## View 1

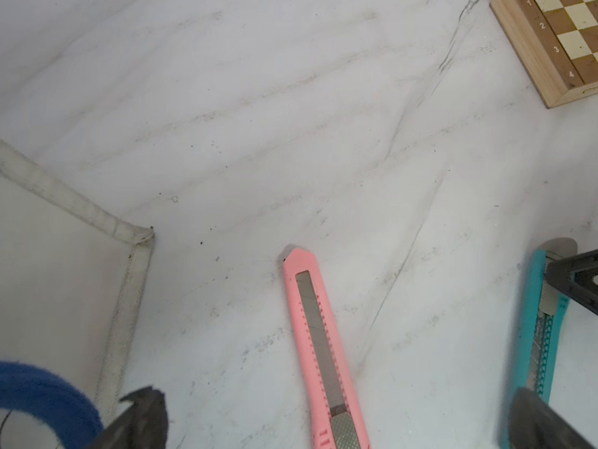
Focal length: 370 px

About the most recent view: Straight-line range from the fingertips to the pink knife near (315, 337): 15.3 cm.
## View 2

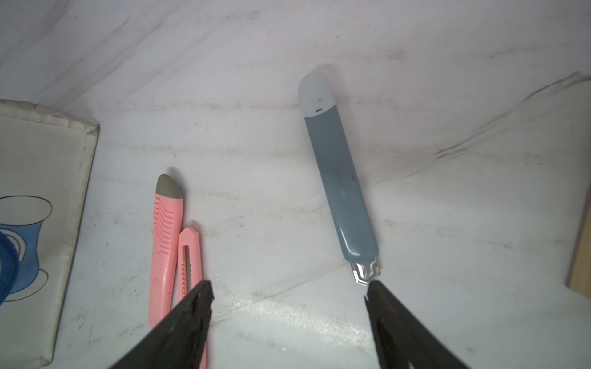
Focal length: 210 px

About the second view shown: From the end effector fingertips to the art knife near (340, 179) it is 9.4 cm.
